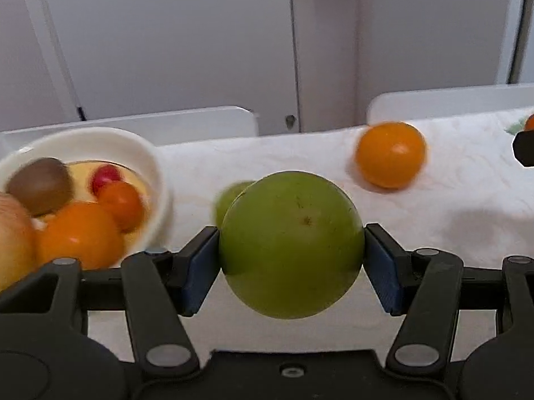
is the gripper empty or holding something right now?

holding something

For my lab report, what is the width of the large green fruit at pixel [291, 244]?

4.7 centimetres

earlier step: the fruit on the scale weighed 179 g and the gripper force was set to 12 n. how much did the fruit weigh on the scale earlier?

it weighed 179 g.

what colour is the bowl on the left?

the bowl is white.

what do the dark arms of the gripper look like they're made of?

they look like they're made of plastic.

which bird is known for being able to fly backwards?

the hummingbird

